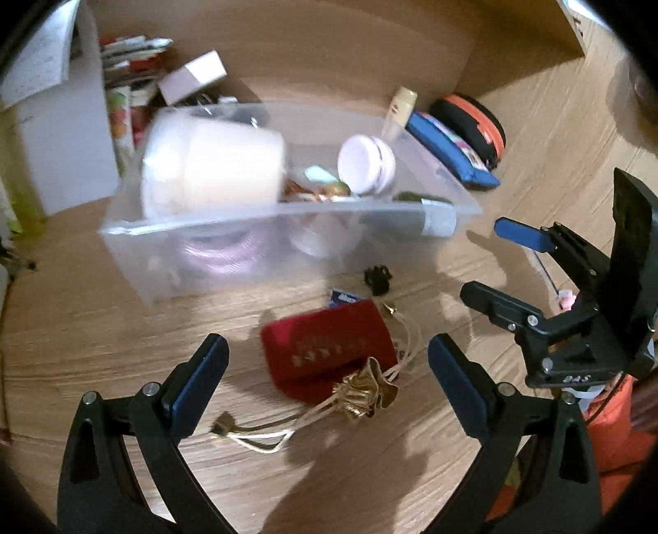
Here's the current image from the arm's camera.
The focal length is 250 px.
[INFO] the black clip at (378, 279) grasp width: 2.1 centimeters
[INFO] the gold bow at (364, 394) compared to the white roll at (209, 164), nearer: the white roll
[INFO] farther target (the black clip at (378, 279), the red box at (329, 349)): the black clip
